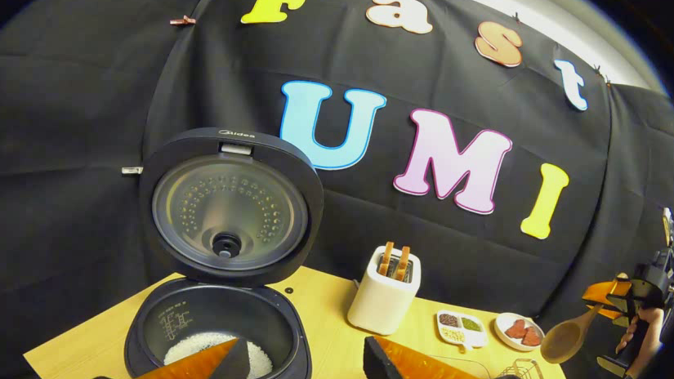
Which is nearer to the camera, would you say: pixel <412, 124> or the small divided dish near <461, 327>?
The small divided dish near <461, 327>
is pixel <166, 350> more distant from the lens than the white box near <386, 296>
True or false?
False
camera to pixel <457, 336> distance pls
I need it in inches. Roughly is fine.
20 inches
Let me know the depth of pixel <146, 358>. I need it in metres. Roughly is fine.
0.16 metres
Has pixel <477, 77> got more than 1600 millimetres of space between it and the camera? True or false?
False
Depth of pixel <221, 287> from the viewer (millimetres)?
342 millimetres
